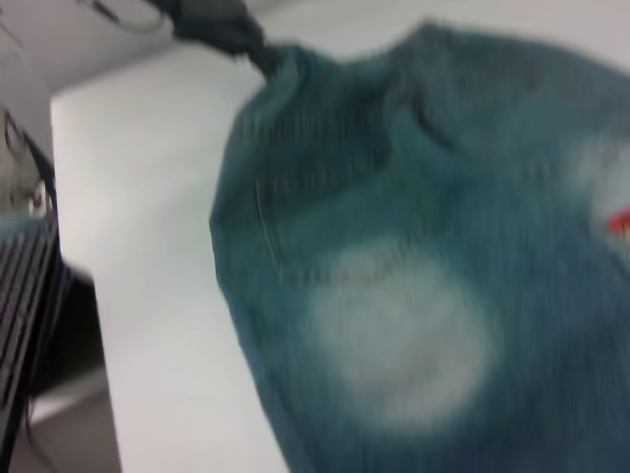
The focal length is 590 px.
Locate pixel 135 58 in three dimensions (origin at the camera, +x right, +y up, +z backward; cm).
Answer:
(-25.5, 24.5, -82.3)

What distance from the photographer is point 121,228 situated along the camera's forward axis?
50.6 centimetres

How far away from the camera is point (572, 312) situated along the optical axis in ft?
1.032

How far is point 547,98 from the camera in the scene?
0.470 metres

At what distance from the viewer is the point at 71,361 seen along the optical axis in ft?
1.968

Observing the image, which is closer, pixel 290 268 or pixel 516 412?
pixel 516 412

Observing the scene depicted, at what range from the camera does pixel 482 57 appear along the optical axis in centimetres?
54.3

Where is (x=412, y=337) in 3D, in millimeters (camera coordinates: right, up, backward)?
(51, -55, -332)

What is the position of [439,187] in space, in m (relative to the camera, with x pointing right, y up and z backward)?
(0.083, 0.035, -0.419)

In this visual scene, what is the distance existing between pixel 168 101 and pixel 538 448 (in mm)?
555

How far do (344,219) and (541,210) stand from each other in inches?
5.17

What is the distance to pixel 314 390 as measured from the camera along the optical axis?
0.322 metres

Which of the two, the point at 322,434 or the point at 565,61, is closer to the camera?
the point at 322,434

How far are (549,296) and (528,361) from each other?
0.145 feet

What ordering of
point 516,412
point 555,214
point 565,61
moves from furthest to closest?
point 565,61 → point 555,214 → point 516,412

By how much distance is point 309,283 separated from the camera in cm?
38.3

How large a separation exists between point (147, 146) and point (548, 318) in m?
0.442

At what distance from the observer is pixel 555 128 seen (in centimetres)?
43.7

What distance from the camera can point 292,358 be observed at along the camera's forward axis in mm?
343

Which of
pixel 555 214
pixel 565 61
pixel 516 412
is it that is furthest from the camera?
pixel 565 61

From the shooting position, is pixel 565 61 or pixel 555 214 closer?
pixel 555 214

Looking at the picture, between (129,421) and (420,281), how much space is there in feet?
0.621
